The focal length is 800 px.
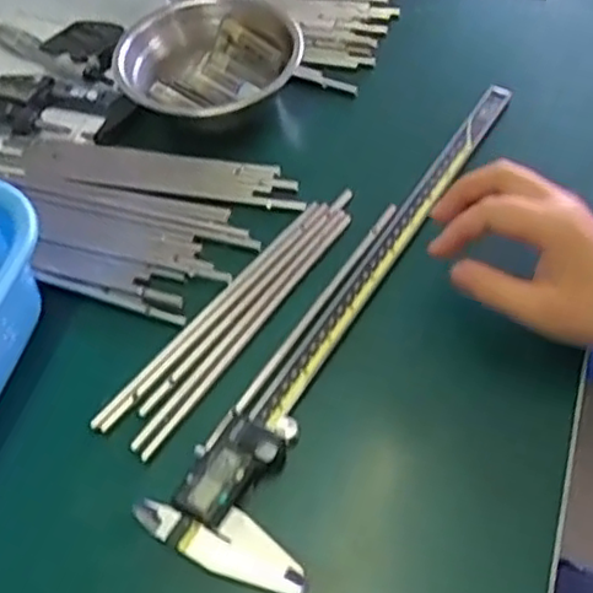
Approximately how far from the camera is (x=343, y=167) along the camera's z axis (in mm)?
628

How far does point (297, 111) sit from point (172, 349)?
0.229m

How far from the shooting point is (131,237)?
51.9 cm

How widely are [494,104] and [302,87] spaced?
0.458ft

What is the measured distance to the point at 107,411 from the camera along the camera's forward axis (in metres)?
0.439

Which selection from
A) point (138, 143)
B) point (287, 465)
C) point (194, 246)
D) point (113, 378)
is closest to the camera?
point (287, 465)

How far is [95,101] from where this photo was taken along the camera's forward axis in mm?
582

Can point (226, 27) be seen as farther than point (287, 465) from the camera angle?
Yes

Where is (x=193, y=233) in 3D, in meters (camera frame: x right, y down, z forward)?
(-0.065, -0.040, 0.513)

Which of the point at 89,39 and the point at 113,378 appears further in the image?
the point at 89,39

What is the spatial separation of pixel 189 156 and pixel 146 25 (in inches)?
3.61

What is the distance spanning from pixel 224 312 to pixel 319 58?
9.20 inches

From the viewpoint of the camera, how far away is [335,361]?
0.449 meters

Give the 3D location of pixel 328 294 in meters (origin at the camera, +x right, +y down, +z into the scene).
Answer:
(0.019, -0.001, 0.476)

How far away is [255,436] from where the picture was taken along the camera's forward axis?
16.30 inches

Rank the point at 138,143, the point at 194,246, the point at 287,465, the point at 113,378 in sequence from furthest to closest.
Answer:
the point at 138,143 → the point at 194,246 → the point at 113,378 → the point at 287,465

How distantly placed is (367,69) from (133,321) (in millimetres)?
262

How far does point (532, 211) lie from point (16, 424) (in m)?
0.300

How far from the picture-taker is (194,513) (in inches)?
15.62

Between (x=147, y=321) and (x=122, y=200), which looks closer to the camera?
(x=147, y=321)

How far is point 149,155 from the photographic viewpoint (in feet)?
1.823

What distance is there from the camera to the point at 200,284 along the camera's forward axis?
485 mm

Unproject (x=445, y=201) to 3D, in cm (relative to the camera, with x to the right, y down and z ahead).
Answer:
(8.4, -5.3, 44.4)
